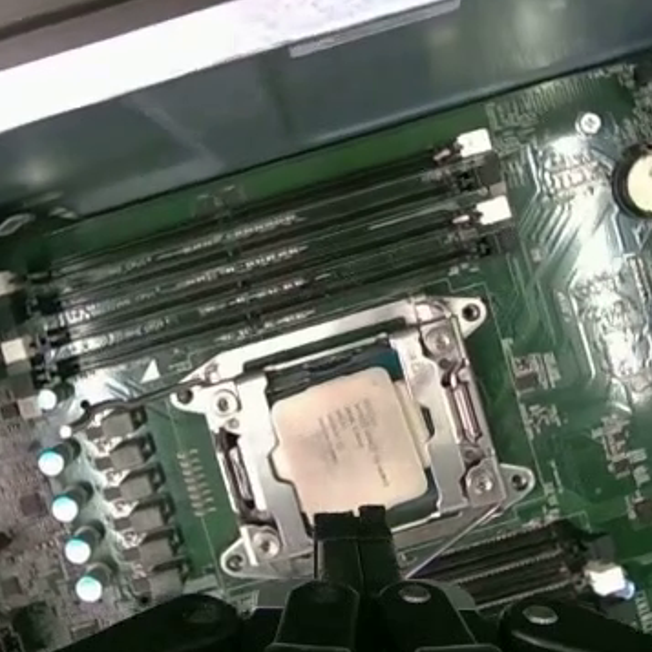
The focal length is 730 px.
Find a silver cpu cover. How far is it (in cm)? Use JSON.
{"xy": [344, 413], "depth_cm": 22.1}
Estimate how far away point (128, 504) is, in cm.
23.0
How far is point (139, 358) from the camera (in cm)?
23.0
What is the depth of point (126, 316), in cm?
22.9
